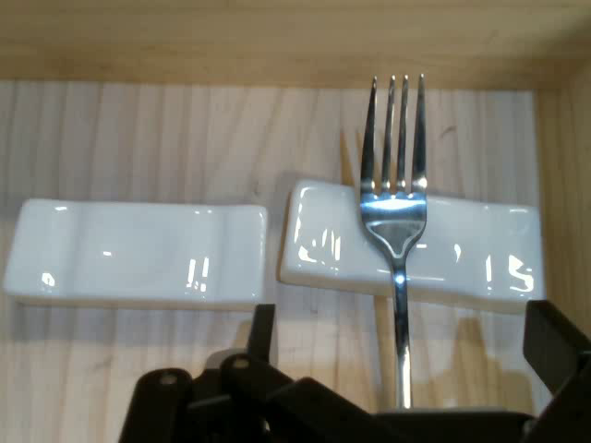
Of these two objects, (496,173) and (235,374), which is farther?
(496,173)

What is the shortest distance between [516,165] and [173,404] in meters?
0.199

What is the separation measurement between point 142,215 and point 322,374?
0.329 ft

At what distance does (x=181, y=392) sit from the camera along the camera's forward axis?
0.382 ft

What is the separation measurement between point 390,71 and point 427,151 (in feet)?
0.131

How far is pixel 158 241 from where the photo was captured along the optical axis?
22.9 cm

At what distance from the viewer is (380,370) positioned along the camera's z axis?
0.234 metres

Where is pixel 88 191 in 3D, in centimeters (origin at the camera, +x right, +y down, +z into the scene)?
(-9.4, -1.3, 25.4)

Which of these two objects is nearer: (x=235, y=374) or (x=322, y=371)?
(x=235, y=374)

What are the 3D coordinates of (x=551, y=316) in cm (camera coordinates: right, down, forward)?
(7.0, 2.6, 15.4)

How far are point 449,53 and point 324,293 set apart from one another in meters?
0.114

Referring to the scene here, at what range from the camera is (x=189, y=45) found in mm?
233

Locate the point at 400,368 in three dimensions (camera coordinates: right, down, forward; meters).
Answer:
(0.042, 0.059, 0.225)

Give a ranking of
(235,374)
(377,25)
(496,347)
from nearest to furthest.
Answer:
(235,374)
(377,25)
(496,347)

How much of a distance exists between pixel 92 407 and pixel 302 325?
9.3cm

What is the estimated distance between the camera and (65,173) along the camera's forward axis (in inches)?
10.07

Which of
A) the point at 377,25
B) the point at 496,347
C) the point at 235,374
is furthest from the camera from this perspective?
the point at 496,347

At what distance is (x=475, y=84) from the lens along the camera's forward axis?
0.256 meters

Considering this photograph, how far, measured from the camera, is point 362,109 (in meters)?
0.260

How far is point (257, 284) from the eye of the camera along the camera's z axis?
0.224m

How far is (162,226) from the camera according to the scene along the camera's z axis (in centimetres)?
23.1

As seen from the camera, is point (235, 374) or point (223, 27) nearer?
point (235, 374)

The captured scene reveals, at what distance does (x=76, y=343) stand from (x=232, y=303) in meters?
0.072
